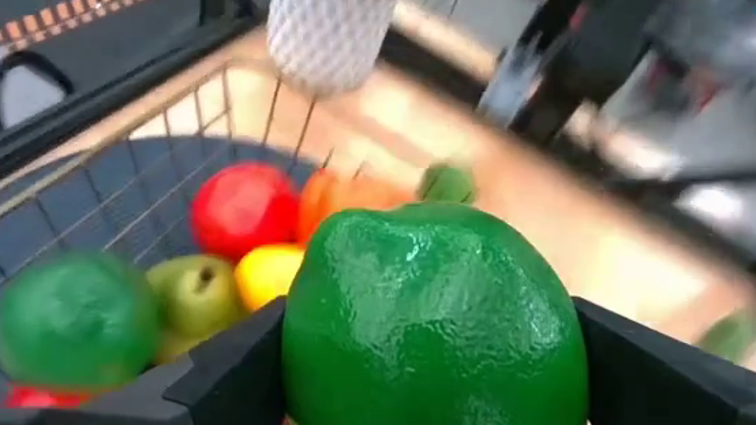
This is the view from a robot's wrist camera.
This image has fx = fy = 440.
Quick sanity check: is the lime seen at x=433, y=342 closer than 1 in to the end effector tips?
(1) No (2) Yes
1
